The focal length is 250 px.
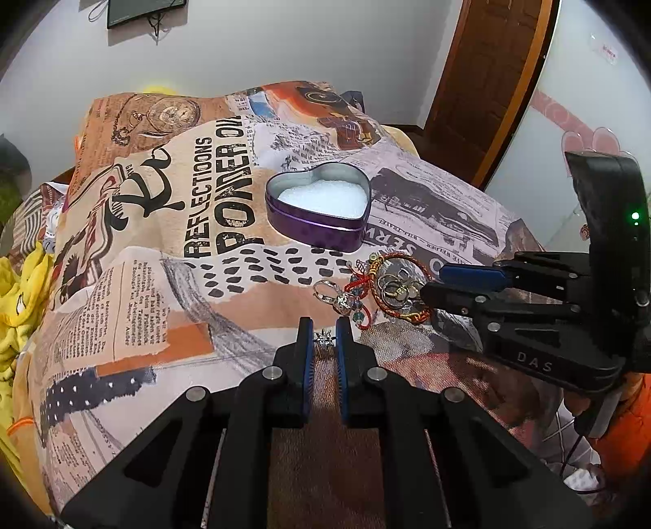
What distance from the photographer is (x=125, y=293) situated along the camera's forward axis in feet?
0.406

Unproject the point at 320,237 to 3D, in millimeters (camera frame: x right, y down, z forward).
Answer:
(-5, -21, 209)

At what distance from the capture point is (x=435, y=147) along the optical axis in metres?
1.875

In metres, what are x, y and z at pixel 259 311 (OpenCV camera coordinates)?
(-0.041, 0.030, 0.148)

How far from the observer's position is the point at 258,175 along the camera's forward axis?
0.830 feet

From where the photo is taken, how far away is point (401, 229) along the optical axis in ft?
0.776

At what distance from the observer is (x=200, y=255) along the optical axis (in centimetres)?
18.7

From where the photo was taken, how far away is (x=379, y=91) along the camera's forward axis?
152.4cm

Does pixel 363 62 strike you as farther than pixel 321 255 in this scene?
Yes

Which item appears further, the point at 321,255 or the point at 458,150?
the point at 458,150

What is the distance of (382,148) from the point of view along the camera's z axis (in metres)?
0.379

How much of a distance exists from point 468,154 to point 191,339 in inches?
83.37

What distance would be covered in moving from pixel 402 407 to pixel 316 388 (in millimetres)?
71

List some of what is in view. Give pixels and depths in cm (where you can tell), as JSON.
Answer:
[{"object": "bed", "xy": [134, 285], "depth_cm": 13.0}, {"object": "red-and-gold cord bracelet", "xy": [407, 285]}, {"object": "tiny star earring", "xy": [324, 338], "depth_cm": 15.3}, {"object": "purple heart-shaped tin", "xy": [322, 228], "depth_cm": 20.2}, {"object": "silver clasp", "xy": [342, 295], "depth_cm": 18.4}]

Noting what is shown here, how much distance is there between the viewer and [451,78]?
4.642 feet

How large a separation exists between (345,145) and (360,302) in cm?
30.3

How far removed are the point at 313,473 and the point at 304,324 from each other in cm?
7.6

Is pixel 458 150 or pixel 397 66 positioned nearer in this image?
pixel 397 66
